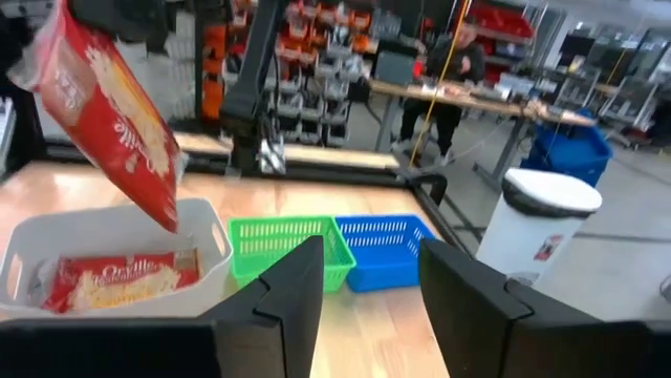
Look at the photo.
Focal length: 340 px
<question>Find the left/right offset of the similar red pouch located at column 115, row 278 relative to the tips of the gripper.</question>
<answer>Maybe 25.7 cm left.</answer>
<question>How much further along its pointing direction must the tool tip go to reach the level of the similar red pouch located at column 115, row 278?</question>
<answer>About 21.7 cm, forward only.</answer>
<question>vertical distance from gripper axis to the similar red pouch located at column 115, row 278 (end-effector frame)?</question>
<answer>That's 16.6 cm down, gripper frame.</answer>
